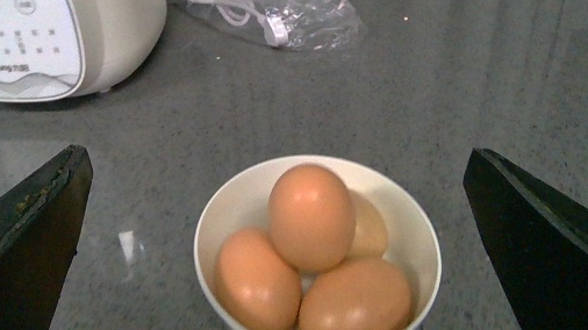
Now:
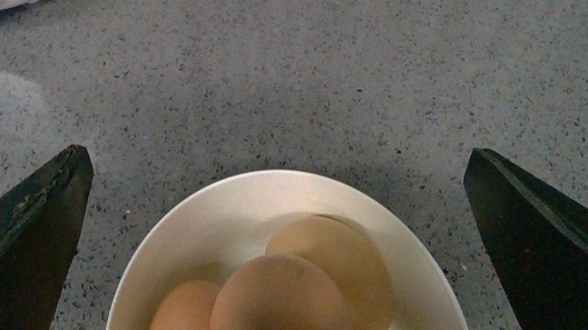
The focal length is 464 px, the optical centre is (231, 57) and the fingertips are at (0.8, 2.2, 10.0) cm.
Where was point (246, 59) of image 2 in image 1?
[269, 120]
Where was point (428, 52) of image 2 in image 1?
[402, 110]
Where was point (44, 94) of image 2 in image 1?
[118, 147]
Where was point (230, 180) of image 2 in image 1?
[268, 163]
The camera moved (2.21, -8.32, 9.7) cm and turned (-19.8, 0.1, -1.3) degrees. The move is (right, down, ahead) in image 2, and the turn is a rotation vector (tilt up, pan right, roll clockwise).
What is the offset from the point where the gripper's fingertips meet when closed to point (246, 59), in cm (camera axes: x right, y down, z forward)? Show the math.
Same point in image 1: (269, 120)
Lens distortion: small
Corrected for the turn = (269, 120) rotated by (19.8, -0.1, 1.3) degrees = (269, -41)
Shift in y = -41 − 59 = -100 px
Pixels from centre = -41 − 57 = -98 px
Depth = (focal length × move down − pixels from centre × move ahead) ÷ shift = (464 × (-8.32) − (-98) × 9.7) ÷ (-100) = (-3860.48 − (-950.6)) ÷ (-100) = -2909.88 ÷ (-100) = 29.1 cm
Right of the camera = (x − centre x) × depth ÷ focal length = (246 − 231) × 29.1 ÷ 464 = 0.9 cm
Down from the camera = (y − centre y) × depth ÷ focal length = (59 − 57) × 29.1 ÷ 464 = 0.1 cm
Offset = (right, down, depth) − fingertips = (0.9, 0.1, 29.1) − (0.8, 2.2, 10.0) = (0.1, -2.1, 19.1) cm
Between the fingers? no
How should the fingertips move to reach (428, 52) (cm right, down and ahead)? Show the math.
Same point in image 1: (402, 110)
Lens distortion: small
Corrected for the turn = (402, 110) rotated by (19.8, -0.1, 1.3) degrees = (405, -49)
Shift in y = -49 − 52 = -101 px
Pixels from centre = -49 − 57 = -106 px
Depth = (focal length × move down − pixels from centre × move ahead) ÷ shift = (464 × (-8.32) − (-106) × 9.7) ÷ (-101) = (-3860.48 − (-1028.2)) ÷ (-101) = -2832.28 ÷ (-101) = 28.0 cm
Right of the camera = (x − centre x) × depth ÷ focal length = (428 − 231) × 28.0 ÷ 464 = 11.9 cm
Down from the camera = (y − centre y) × depth ÷ focal length = (52 − 57) × 28.0 ÷ 464 = -0.3 cm
Offset = (right, down, depth) − fingertips = (11.9, -0.3, 28.0) − (0.8, 2.2, 10.0) = (11.1, -2.5, 18.0) cm
Between the fingers? no
